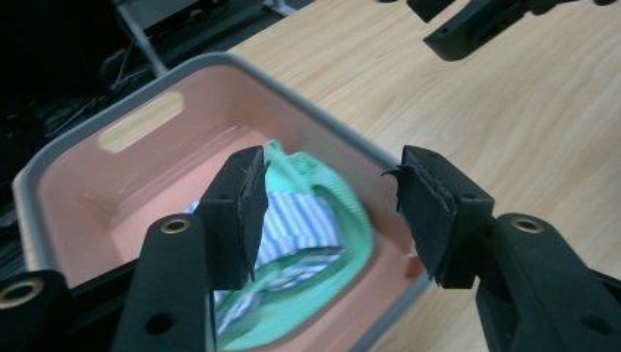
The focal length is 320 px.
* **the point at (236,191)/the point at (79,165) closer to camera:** The point at (236,191)
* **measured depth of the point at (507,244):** 2.7 in
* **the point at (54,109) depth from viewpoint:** 64.5 in
